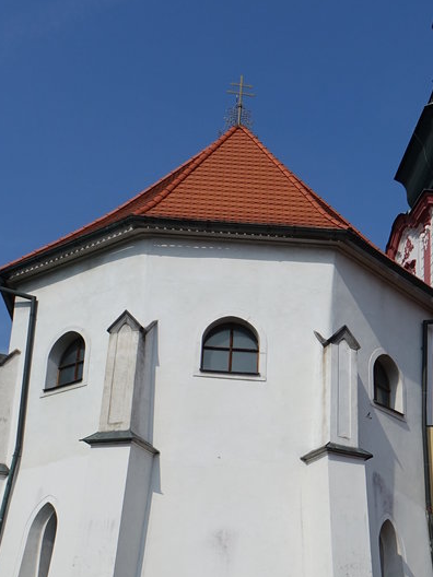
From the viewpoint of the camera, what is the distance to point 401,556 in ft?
58.1

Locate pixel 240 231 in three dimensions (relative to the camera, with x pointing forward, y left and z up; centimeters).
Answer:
(1825, -42, 99)

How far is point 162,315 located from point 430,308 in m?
6.06

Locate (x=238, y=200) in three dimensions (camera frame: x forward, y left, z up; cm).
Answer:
(1936, -43, 160)

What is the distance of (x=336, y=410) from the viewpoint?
55.0 ft

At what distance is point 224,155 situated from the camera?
69.5 feet

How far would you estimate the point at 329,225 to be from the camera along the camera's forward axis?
1862 cm

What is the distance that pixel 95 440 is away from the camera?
16055 millimetres

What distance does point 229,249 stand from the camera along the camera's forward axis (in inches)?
721

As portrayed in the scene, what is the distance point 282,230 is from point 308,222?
2.67 ft

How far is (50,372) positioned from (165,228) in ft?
11.0

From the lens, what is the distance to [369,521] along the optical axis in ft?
53.0

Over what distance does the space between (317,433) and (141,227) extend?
4648mm

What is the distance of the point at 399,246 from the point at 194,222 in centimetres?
2836

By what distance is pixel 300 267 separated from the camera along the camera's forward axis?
1829 centimetres

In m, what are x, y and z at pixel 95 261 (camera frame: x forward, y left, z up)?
(18.99, 2.15, 0.46)

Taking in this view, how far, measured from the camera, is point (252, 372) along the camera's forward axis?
57.5 feet

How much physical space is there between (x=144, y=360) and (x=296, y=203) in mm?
4533
